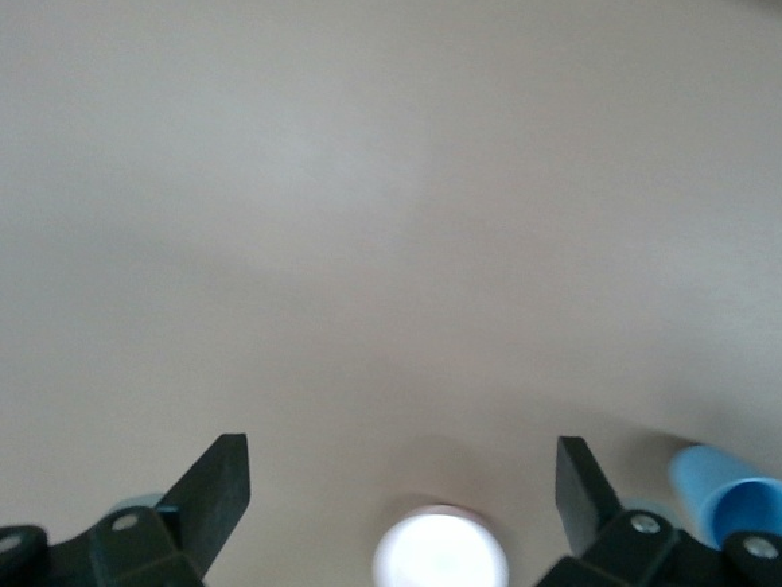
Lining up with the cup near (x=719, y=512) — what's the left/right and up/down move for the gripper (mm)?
261 mm right / 177 mm down
